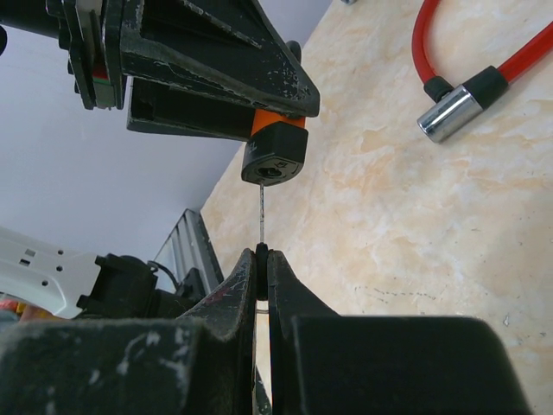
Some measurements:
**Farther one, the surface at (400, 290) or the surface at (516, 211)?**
The surface at (400, 290).

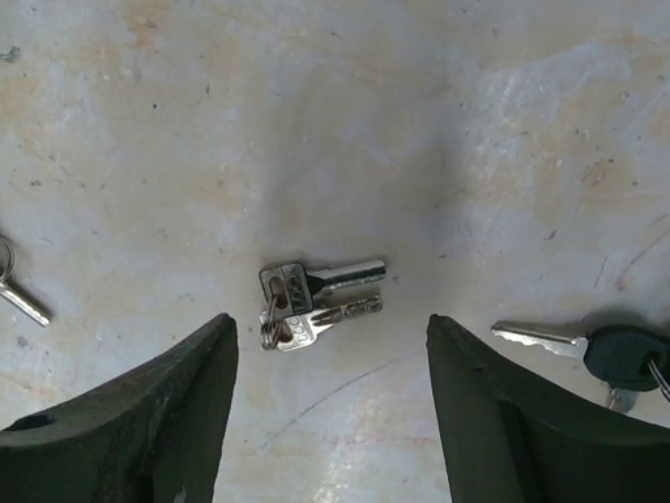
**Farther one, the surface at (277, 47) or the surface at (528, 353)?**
The surface at (528, 353).

